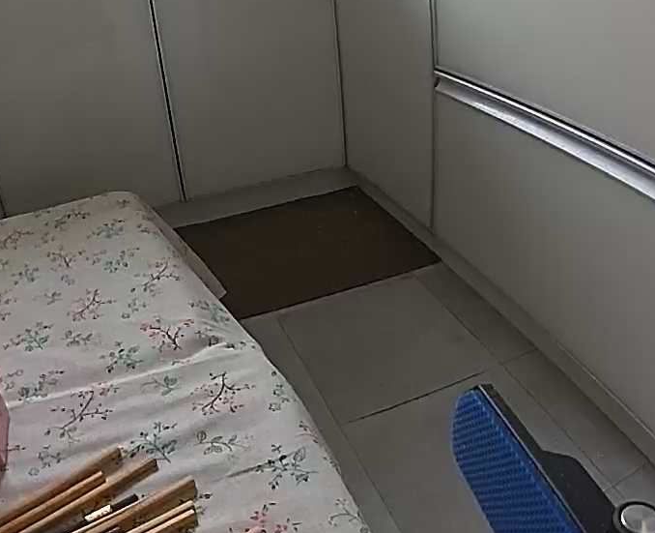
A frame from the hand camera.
The segment joining the surface at (69, 181) and the surface at (419, 434) has a length of 860 mm.
Checking the surface at (550, 494) against the surface at (379, 215), the farther from the camera turns out to be the surface at (379, 215).
Comparing how far the surface at (160, 423) and the surface at (647, 108) are from the camera, the nearer is the surface at (160, 423).
The real-world distance between the surface at (550, 494) and the surface at (266, 504) is approximately 340 mm.
Of the surface at (419, 434) and the surface at (69, 181), the one sitting further away is the surface at (69, 181).
The segment joining the surface at (160, 423) and the surface at (379, 215) has a length of 993 mm.
The scene depth at the surface at (266, 504) is 389 mm.
